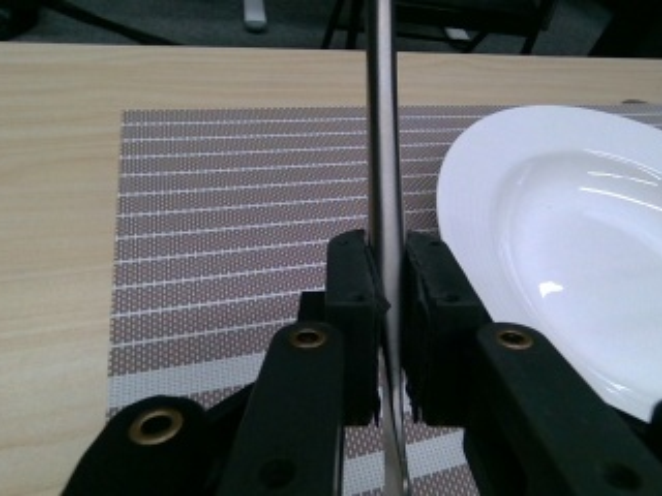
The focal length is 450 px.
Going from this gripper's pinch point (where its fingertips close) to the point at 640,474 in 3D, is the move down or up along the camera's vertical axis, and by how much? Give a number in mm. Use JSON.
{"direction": "down", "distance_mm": 17}

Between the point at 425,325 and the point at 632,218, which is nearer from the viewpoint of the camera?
the point at 425,325

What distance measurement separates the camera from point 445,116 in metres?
0.293

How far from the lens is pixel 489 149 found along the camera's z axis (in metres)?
0.224

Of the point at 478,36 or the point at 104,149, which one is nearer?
the point at 104,149

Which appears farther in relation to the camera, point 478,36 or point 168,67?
point 478,36

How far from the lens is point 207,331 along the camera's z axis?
179mm

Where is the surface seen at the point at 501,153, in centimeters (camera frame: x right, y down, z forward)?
(8.7, -4.8, 22.6)

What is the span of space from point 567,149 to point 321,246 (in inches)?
5.85

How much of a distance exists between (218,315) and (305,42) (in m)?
1.497

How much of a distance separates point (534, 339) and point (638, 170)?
23.5 cm

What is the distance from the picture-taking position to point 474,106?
306 mm

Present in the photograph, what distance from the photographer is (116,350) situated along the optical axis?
169 millimetres

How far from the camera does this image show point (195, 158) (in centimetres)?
23.5

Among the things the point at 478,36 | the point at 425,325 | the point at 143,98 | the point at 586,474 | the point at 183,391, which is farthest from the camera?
the point at 478,36

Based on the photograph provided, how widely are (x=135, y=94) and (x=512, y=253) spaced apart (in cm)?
22.2

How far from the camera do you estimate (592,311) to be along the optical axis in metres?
0.203

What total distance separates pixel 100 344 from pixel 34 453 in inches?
1.55

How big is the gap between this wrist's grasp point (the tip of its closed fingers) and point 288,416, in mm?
62

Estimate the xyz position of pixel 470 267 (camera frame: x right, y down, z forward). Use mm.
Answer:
(55, 8, 175)

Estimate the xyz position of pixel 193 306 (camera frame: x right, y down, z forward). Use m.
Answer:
(-0.056, 0.024, 0.184)

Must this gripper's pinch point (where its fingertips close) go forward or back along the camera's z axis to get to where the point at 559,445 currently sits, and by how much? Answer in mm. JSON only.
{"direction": "back", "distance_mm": 63}

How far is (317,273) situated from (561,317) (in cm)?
11.2

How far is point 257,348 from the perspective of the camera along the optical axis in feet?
0.583

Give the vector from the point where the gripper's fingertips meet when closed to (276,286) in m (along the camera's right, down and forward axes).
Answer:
(-0.037, 0.009, 0.082)

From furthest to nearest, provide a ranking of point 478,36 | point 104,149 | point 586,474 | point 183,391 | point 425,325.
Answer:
point 478,36
point 104,149
point 183,391
point 425,325
point 586,474

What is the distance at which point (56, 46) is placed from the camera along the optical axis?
273 millimetres
